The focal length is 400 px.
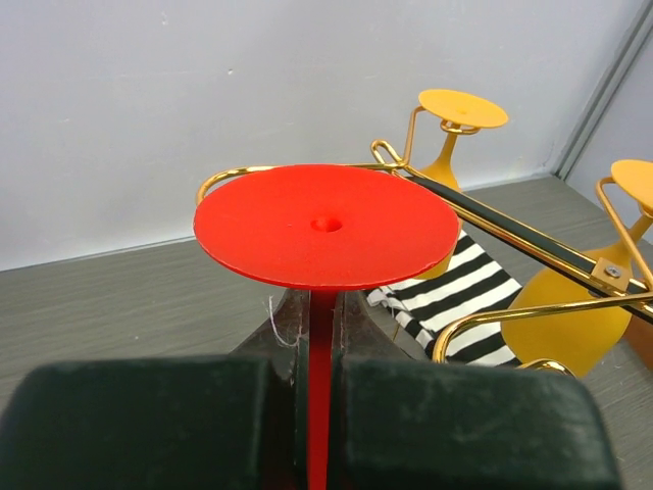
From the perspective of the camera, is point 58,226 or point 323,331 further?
point 58,226

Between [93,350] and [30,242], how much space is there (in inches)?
7.86

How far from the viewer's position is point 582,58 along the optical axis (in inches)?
27.42

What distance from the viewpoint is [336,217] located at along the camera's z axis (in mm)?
120

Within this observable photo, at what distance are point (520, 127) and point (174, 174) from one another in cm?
62.4

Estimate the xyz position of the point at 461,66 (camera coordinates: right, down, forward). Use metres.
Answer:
(0.209, -0.279, 0.616)

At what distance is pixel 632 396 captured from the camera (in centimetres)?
46.5

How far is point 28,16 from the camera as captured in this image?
1.268 feet

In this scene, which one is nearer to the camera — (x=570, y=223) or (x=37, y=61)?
(x=37, y=61)

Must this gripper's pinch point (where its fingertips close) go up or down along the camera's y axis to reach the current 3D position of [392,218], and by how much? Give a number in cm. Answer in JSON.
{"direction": "up", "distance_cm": 2.5}

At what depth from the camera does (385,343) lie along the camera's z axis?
0.090 meters

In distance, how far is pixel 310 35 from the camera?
500mm

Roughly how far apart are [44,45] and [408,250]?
48.0cm

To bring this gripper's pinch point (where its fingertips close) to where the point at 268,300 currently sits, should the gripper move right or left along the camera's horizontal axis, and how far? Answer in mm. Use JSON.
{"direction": "left", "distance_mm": 74}

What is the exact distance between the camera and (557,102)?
2.450 ft

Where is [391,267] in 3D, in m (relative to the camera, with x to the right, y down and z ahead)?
(0.016, 0.005, 0.099)

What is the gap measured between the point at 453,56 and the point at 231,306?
0.488m

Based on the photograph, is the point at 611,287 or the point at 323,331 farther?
the point at 611,287

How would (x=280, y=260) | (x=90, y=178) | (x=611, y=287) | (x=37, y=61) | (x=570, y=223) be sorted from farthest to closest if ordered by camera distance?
(x=570, y=223) > (x=90, y=178) > (x=37, y=61) > (x=611, y=287) > (x=280, y=260)

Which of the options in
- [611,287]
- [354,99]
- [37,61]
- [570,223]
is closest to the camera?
[611,287]

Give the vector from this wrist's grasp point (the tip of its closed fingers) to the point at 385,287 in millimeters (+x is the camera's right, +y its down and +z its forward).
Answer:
(81, 38, 391)

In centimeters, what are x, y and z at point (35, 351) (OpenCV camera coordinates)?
(-32.6, 11.7, 44.2)

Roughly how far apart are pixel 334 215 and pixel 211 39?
432 mm

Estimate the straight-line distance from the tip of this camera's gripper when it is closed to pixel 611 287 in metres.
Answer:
0.144

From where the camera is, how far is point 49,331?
46.2 centimetres

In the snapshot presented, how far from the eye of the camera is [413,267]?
9.7 cm

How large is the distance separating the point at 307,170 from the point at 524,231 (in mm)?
139
